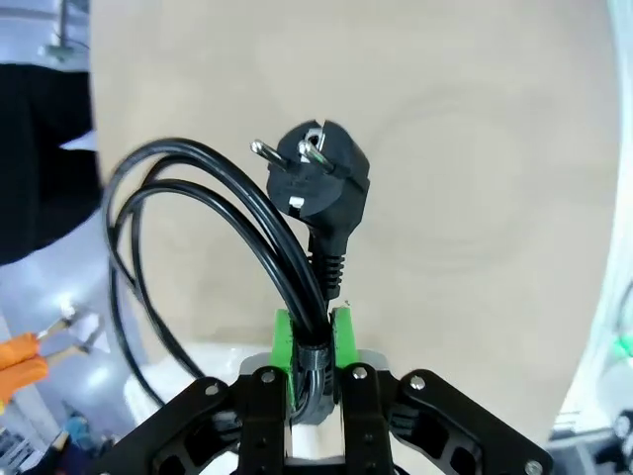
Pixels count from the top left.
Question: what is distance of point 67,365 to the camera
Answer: Somewhere near 214.5 cm.

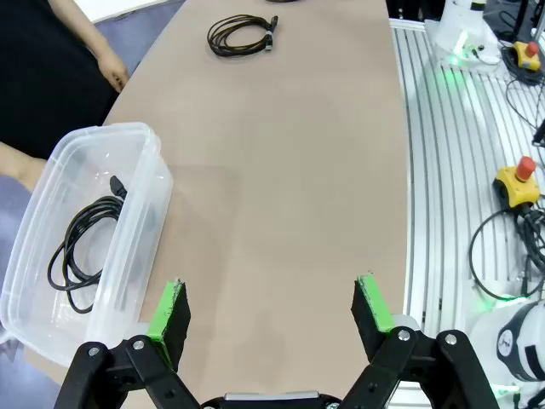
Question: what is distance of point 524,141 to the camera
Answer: Somewhere near 56.4 cm.

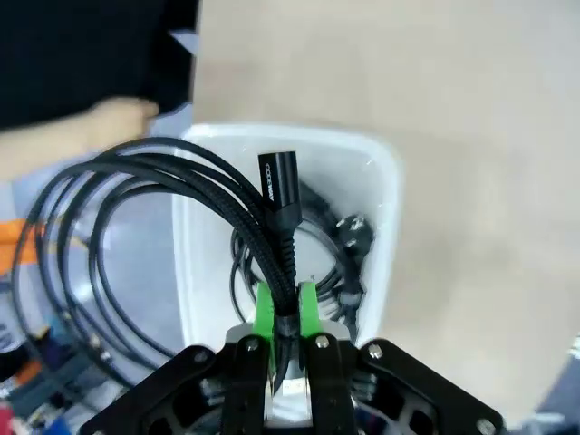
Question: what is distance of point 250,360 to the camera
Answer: Somewhere near 9.7 cm.

